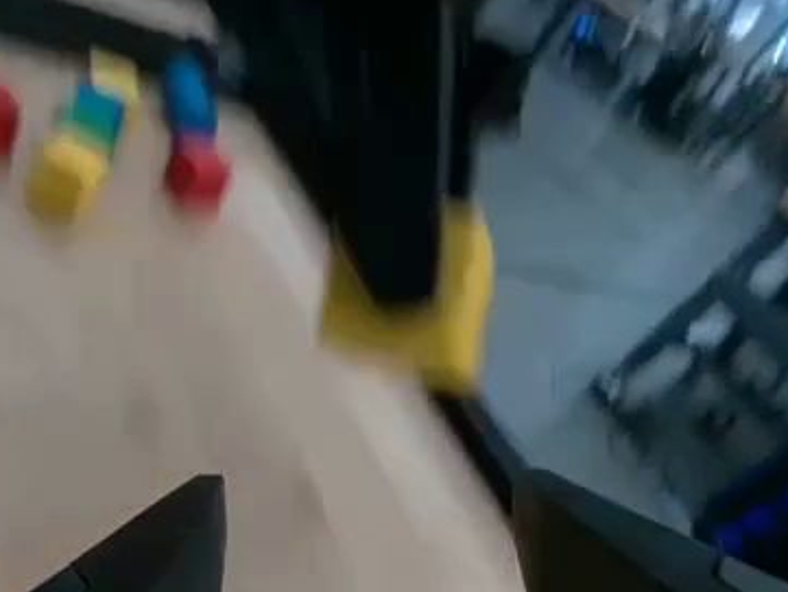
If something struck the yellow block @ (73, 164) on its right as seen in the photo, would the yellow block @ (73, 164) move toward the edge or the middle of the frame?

the edge

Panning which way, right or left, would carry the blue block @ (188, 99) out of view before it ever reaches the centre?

right

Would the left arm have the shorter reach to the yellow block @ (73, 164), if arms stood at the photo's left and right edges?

yes

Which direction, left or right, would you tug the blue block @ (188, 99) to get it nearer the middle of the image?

right

